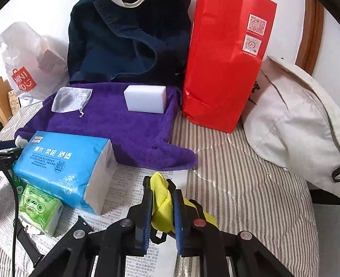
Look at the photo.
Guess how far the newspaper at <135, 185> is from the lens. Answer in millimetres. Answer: 205 mm
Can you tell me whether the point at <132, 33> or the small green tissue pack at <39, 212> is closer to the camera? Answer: The small green tissue pack at <39, 212>
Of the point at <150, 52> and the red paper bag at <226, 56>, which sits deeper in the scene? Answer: The point at <150, 52>
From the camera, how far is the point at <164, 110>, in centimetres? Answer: 31.1 cm
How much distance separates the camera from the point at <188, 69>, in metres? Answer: 0.252 m
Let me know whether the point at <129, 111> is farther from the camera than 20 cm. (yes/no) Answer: Yes
